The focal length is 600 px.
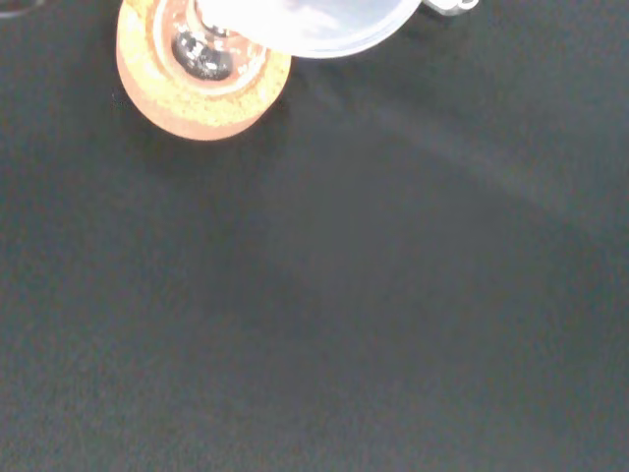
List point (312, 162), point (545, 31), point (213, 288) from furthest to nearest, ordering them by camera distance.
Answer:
point (545, 31) > point (312, 162) > point (213, 288)

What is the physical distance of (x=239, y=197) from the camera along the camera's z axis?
1.007ft

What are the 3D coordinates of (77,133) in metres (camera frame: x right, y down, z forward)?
(-0.112, -0.049, 0.283)

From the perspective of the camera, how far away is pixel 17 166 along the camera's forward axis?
0.274 m

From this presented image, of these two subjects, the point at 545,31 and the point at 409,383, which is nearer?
the point at 409,383

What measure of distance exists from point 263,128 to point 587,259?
21.9cm

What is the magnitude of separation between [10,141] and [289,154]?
0.131m

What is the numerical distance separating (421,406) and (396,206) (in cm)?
11.2

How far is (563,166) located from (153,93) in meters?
0.252

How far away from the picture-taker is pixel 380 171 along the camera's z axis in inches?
13.18

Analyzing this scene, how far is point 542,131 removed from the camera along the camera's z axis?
1.226 ft

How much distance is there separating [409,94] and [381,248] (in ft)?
0.295

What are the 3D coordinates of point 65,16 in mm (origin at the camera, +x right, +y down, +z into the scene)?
(-118, -104, 284)

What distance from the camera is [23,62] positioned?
277mm

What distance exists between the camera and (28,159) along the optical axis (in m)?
0.275

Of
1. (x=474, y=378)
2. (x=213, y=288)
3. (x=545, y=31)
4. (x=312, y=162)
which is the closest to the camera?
(x=213, y=288)

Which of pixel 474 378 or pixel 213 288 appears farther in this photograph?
pixel 474 378

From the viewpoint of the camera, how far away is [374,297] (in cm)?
32.8

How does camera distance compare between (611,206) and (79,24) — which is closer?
(79,24)

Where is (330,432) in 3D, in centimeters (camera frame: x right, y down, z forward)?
(0.7, 10.2, 31.4)

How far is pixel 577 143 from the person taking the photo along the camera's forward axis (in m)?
0.382

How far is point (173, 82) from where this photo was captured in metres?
0.273

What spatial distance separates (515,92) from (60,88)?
25.6 centimetres
